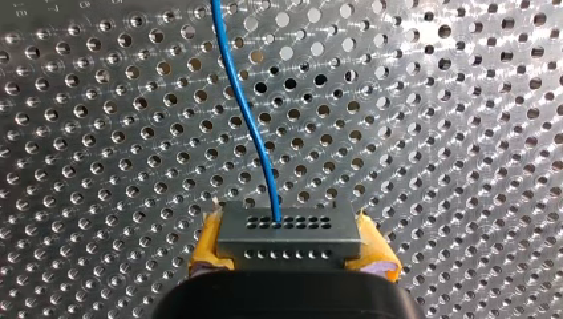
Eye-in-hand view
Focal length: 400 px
Query: what depth is the perforated metal table near (430, 133) at
Result: About 274 millimetres.
Query: what depth is point (217, 126) at
Result: About 271 millimetres.
Query: what depth is point (530, 84) at
Result: About 269 millimetres.
Query: what depth is point (181, 124) at
Result: About 270 millimetres.
Query: what depth is point (529, 47) at
Result: About 257 millimetres.
